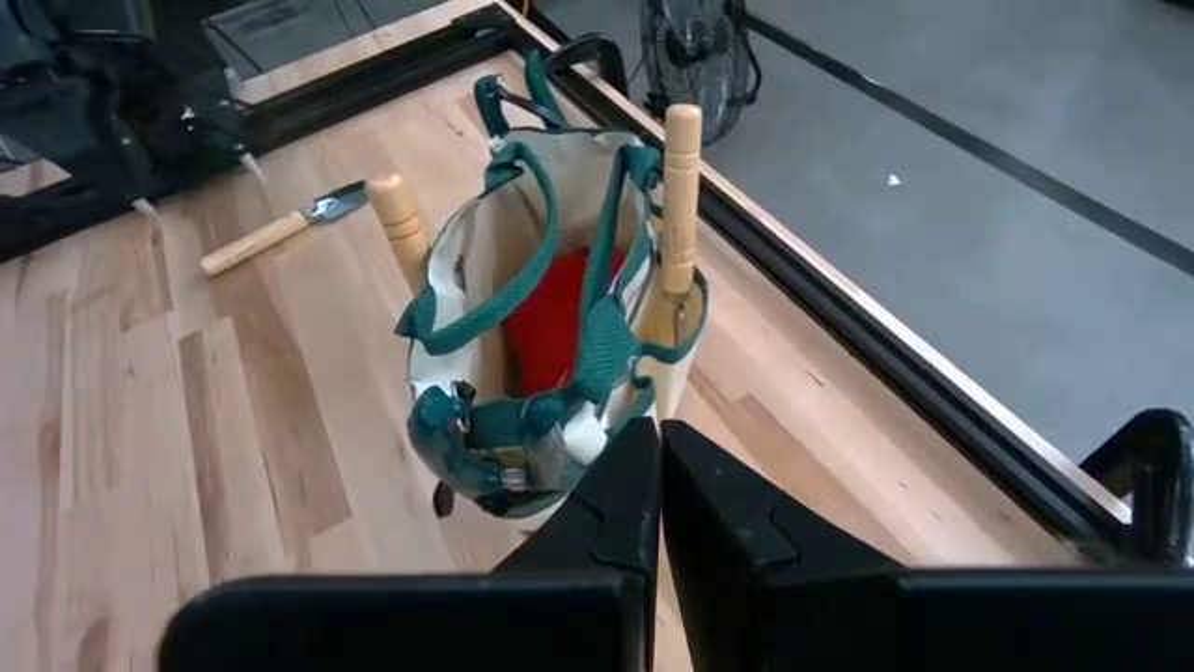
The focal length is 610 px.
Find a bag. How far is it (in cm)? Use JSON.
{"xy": [487, 260], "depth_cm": 33.3}
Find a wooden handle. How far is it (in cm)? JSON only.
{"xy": [681, 122], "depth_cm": 27.3}
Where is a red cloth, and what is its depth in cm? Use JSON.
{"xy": [541, 327], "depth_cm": 35.5}
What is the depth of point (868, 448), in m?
0.35
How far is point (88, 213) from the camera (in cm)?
59.5
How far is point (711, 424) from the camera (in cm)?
37.4
